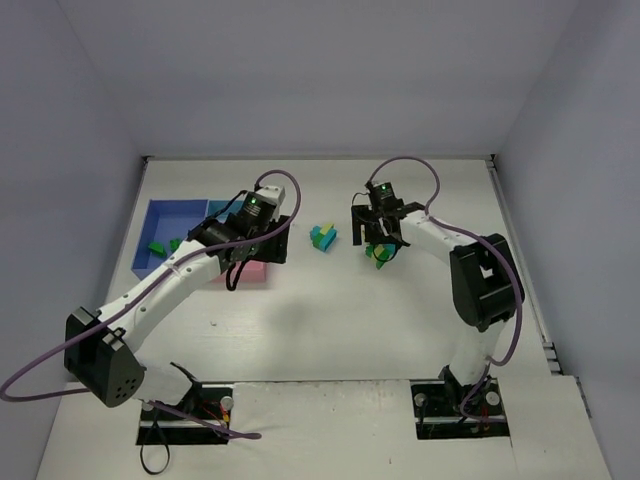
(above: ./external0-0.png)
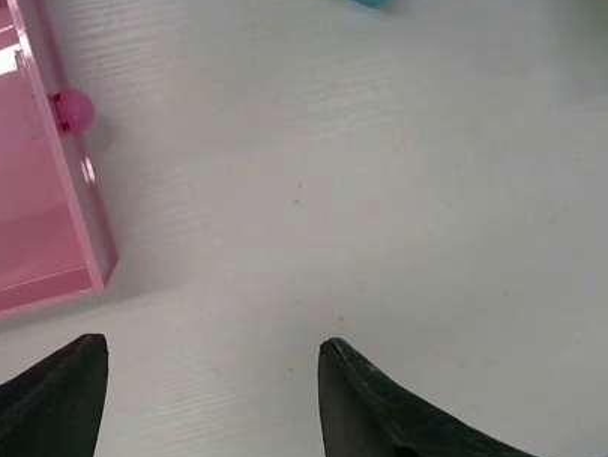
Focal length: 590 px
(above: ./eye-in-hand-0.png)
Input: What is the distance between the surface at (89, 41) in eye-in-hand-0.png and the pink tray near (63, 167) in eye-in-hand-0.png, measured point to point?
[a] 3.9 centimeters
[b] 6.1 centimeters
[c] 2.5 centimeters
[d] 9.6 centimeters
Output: d
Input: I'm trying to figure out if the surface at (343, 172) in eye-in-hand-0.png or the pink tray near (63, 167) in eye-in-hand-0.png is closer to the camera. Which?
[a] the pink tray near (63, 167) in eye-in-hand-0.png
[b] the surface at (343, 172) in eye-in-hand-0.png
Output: a
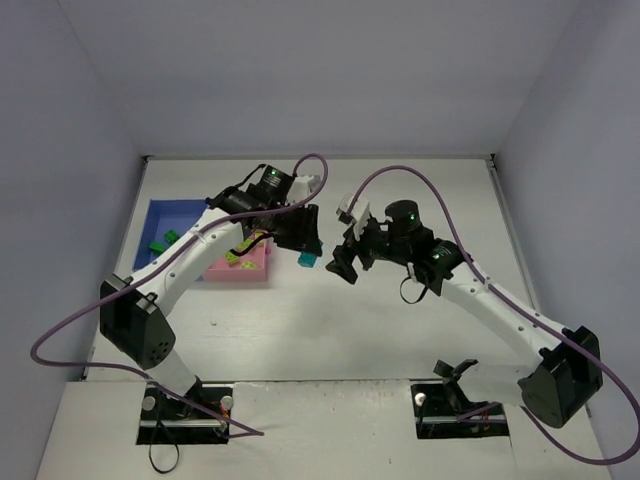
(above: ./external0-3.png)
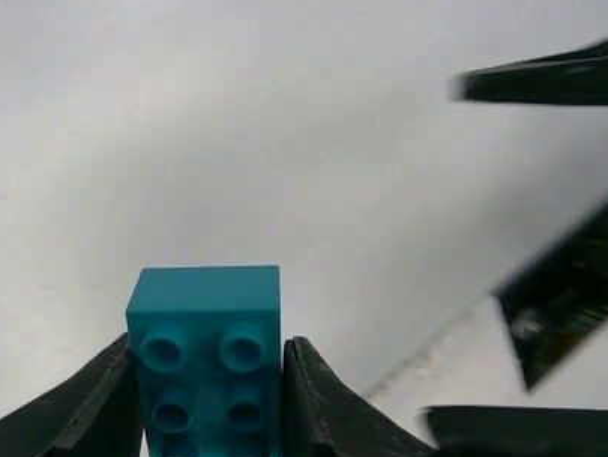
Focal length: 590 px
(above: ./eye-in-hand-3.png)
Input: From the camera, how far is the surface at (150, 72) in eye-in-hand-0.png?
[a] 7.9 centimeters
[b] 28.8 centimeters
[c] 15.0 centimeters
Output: b
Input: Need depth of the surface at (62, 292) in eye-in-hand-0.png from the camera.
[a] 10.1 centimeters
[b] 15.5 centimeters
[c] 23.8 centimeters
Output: c
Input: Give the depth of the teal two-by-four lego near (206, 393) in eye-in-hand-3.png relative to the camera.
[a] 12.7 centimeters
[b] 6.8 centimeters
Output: a
